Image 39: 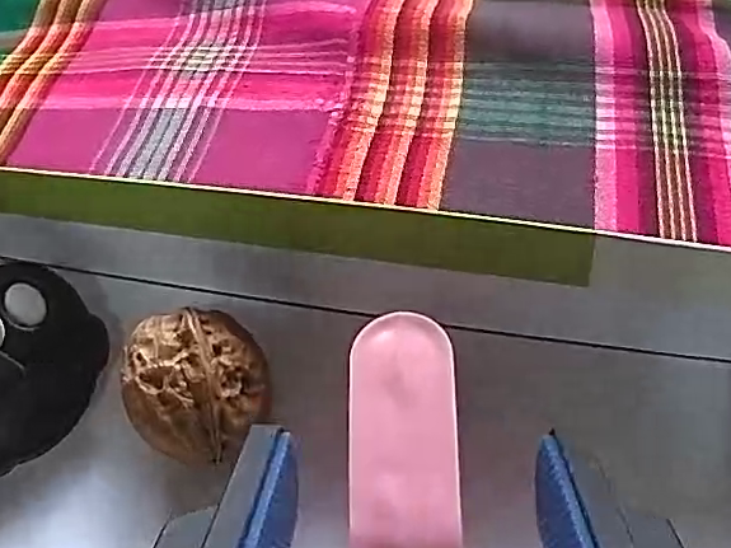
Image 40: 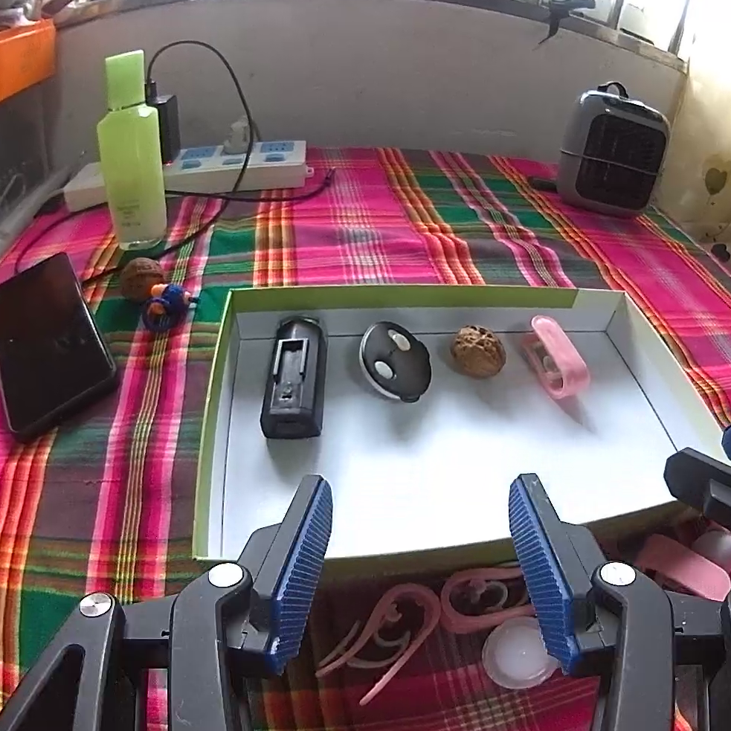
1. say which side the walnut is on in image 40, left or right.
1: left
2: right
2: right
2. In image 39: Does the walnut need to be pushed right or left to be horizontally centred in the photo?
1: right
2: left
1: right
